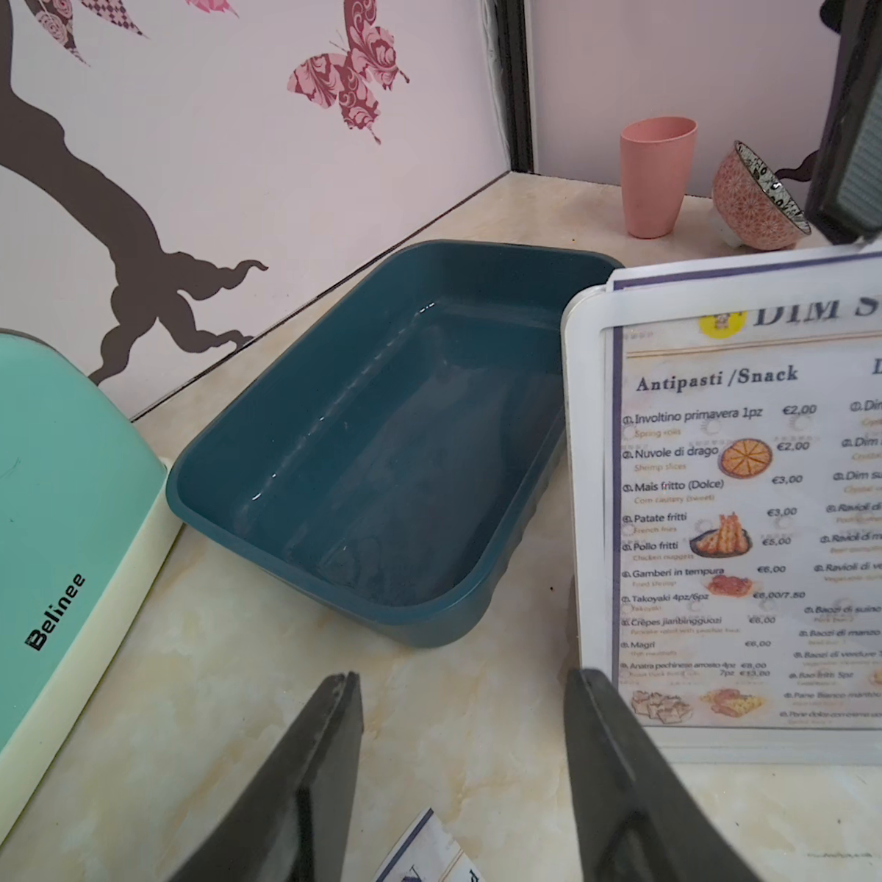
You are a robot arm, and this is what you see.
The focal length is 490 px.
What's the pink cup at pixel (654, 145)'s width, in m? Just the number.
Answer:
0.074
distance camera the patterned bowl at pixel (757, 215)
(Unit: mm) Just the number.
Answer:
469
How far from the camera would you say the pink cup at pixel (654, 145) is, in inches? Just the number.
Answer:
20.0
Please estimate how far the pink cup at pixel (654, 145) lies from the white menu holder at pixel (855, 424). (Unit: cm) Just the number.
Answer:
45.2
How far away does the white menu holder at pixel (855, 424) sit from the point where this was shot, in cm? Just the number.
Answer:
15.3
